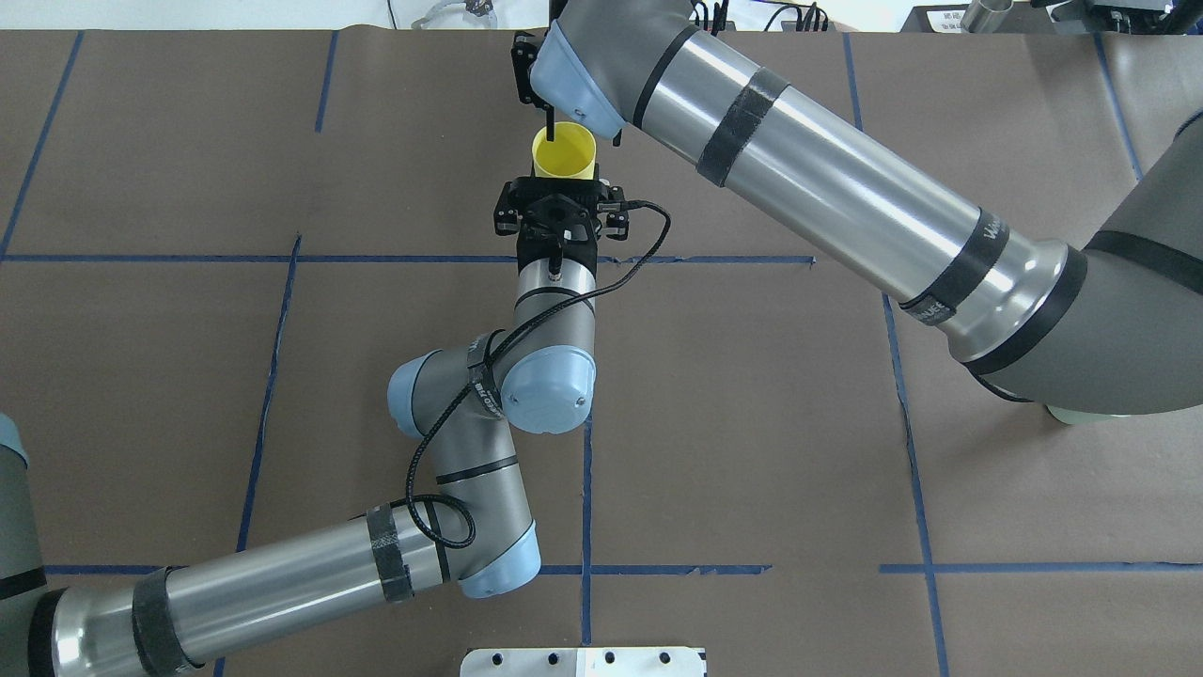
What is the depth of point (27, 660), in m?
0.445
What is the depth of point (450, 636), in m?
0.732
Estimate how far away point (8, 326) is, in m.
0.857
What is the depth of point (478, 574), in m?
0.565
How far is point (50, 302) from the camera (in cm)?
86.4
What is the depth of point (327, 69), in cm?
101.1
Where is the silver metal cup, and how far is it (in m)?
(980, 16), 1.077 m
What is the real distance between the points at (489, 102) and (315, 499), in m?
0.608
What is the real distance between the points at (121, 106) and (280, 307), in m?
0.442
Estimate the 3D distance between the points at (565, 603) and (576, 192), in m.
0.461
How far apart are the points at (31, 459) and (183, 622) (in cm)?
49.3
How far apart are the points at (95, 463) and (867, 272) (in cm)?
88.7
